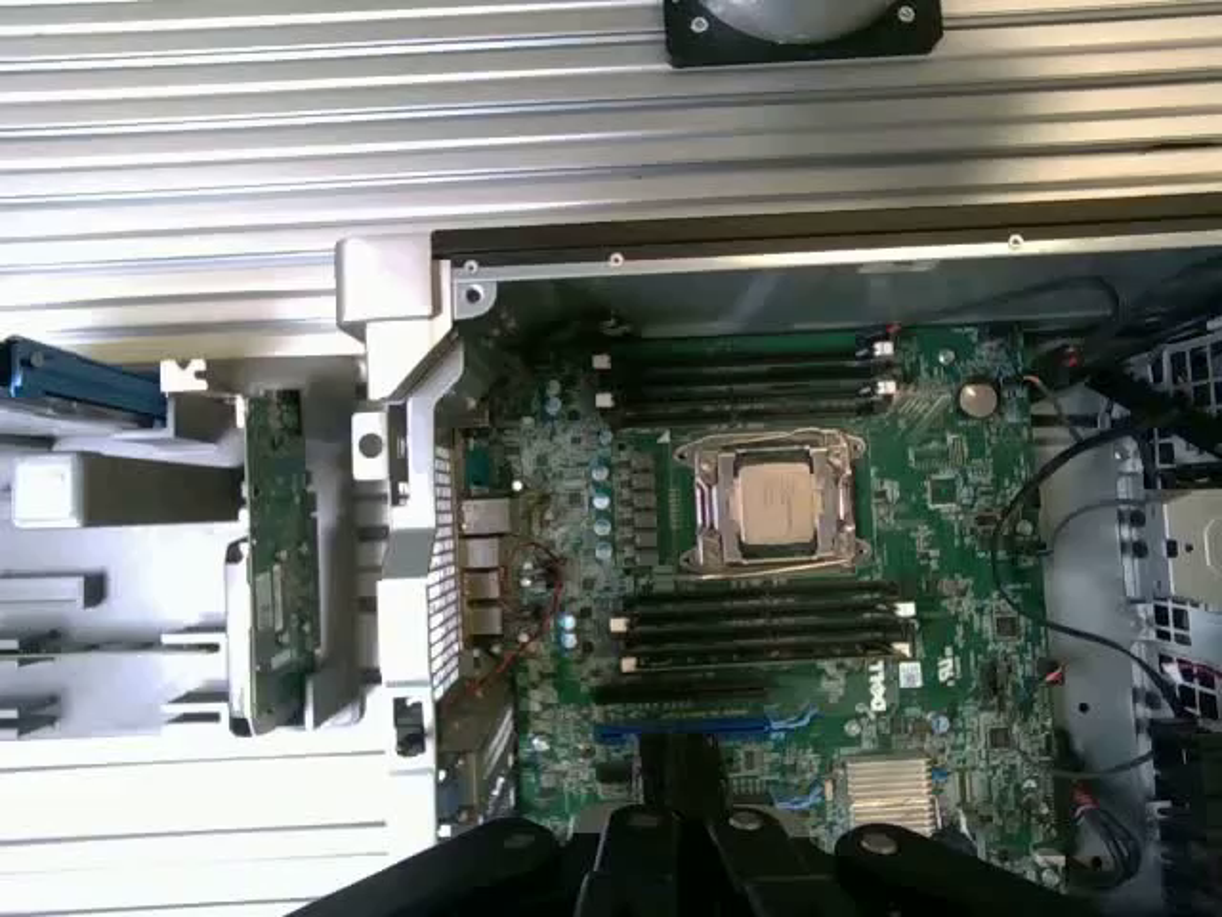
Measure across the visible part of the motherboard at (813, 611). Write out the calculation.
Real size ≈ 27.1 cm
Endpoints: (498, 621), (1005, 606)
Size in pixels = √((1005 − 498)² + (621 − 606)²) = 507 px
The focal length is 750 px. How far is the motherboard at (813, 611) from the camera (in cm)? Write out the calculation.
Distance from the camera = focal length × real size / size in pixels = 750 × 27.1 / 507 = 40.1 cm
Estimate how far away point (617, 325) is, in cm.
38.4
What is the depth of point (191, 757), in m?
0.417
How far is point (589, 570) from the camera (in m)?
0.402
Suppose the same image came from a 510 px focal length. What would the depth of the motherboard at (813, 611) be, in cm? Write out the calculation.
Distance from the camera = focal length × real size / size in pixels = 510 × 27.1 / 507 = 27.3 cm
